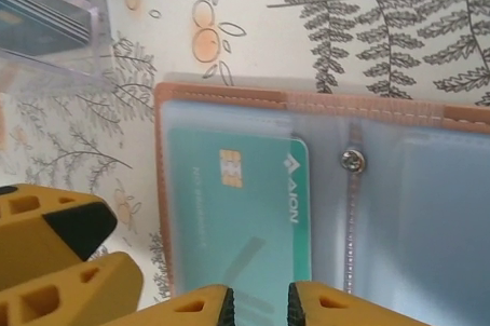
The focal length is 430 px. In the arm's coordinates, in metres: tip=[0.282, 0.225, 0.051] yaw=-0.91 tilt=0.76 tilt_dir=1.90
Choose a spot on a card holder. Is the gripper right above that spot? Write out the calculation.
Card holder: pixel (467, 231)
Where the gripper would land: (336, 255)
Offset right in the picture ≈ 0.032 m
Offset up in the picture ≈ 0.015 m
Picture right, in the arm's axes = (cos(yaw), sin(yaw)) = (cos(-0.91), sin(-0.91)) = (0.614, -0.790)
Picture up, in the arm's axes = (-sin(yaw), cos(yaw)) = (0.790, 0.614)
Move = offset right * picture right + offset up * picture up = 0.032 * (0.614, -0.790) + 0.015 * (0.790, 0.614) = (0.031, -0.016) m
Target = tip + move = (0.282, 0.225) + (0.031, -0.016) = (0.313, 0.209) m
Length of the move = sqrt(0.031^2 + (-0.016)^2) = 0.035 m
Lined up (within 0.02 m)? 0.035 >= 0.02, so no
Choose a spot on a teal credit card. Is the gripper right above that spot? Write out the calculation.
Teal credit card: pixel (240, 203)
Where the gripper would land: (336, 255)
Offset right in the picture ≈ -0.034 m
Offset up in the picture ≈ 0.007 m
Picture right, in the arm's axes = (cos(yaw), sin(yaw)) = (cos(-0.91), sin(-0.91)) = (0.614, -0.790)
Picture up, in the arm's axes = (-sin(yaw), cos(yaw)) = (0.790, 0.614)
Move = offset right * picture right + offset up * picture up = -0.034 * (0.614, -0.790) + 0.007 * (0.790, 0.614) = (-0.015, 0.031) m
Target = tip + move = (0.282, 0.225) + (-0.015, 0.031) = (0.267, 0.256) m
Length of the move = sqrt((-0.015)^2 + 0.031^2) = 0.034 m
Lined up (within 0.02 m)? 0.034 >= 0.02, so no
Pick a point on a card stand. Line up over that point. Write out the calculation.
Card stand: pixel (22, 3)
Where the gripper would land: (336, 255)
Offset right in the picture ≈ -0.112 m
Offset up in the picture ≈ 0.072 m
Picture right, in the arm's axes = (cos(yaw), sin(yaw)) = (cos(-0.91), sin(-0.91)) = (0.614, -0.790)
Picture up, in the arm's axes = (-sin(yaw), cos(yaw)) = (0.790, 0.614)
Move = offset right * picture right + offset up * picture up = -0.112 * (0.614, -0.790) + 0.072 * (0.790, 0.614) = (-0.012, 0.133) m
Target = tip + move = (0.282, 0.225) + (-0.012, 0.133) = (0.270, 0.358) m
Length of the move = sqrt((-0.012)^2 + 0.133^2) = 0.134 m
Lined up to begin with (within 0.02 m)? 0.134 >= 0.02, so no
